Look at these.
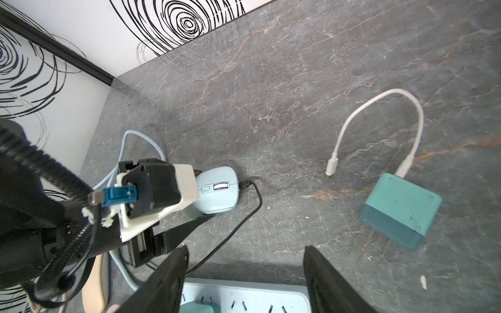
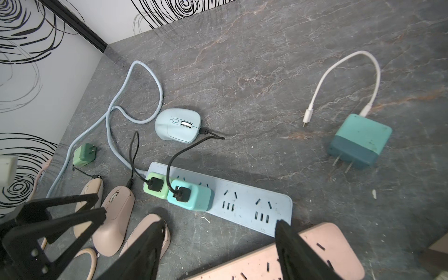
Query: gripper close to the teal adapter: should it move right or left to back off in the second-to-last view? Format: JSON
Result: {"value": "left"}
